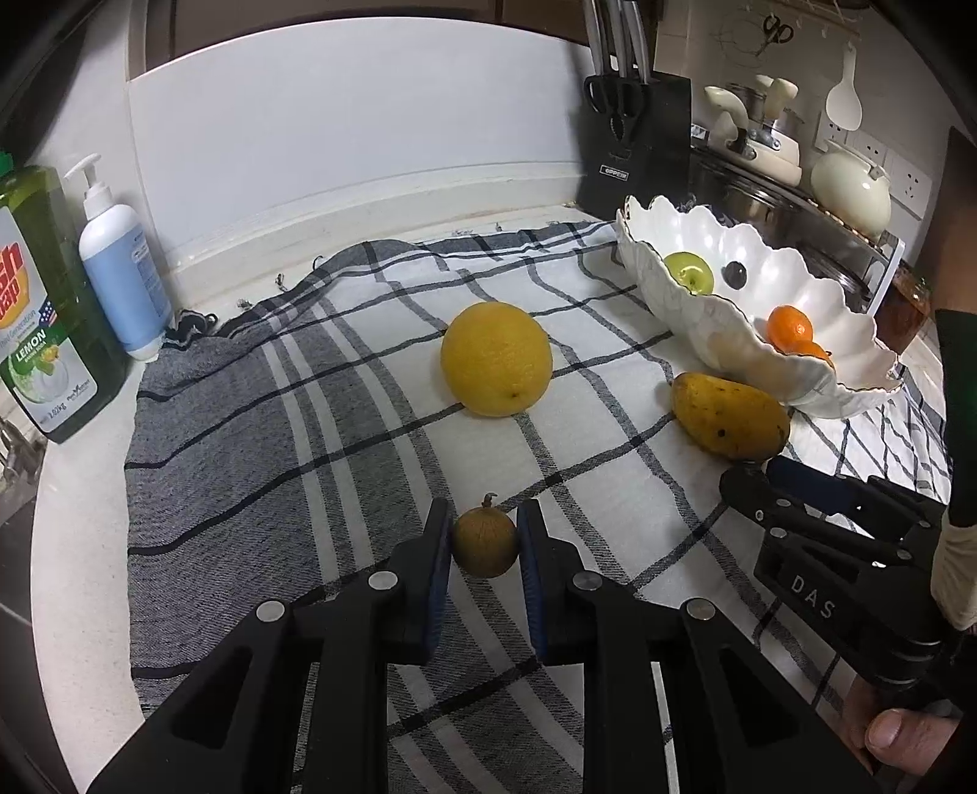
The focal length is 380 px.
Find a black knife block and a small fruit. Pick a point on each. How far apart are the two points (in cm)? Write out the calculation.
Black knife block: at (646, 167), depth ≈ 34.9 cm
Small fruit: at (483, 535), depth ≈ 10.4 cm
Gap in the image plane ≈ 38.6 cm
Depth gap = 34.9 - 10.4 = 24.5 cm
Straight-line distance = √(gap in the image plane² + depth gap²) = √(38.6² + 24.5²) = 45.7 cm
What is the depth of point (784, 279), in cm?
29.7
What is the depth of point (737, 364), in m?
0.19
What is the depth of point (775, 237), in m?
0.43
